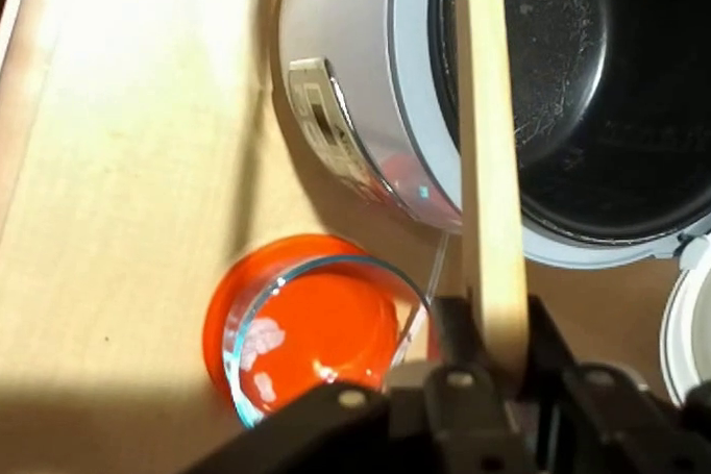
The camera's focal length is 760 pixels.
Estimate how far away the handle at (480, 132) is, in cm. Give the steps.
Real size ≈ 1.2 cm
Edge pixels: (460, 134), (513, 130)
Size in the image = √((513 − 460)² + (134 − 130)²) = 53 px
Distance from the camera = focal length × real size ÷ size in the image = 760 × 1.2 ÷ 53 = 17.2 cm
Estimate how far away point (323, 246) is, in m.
0.59
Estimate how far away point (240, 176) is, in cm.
56.6
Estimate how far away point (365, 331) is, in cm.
62.1
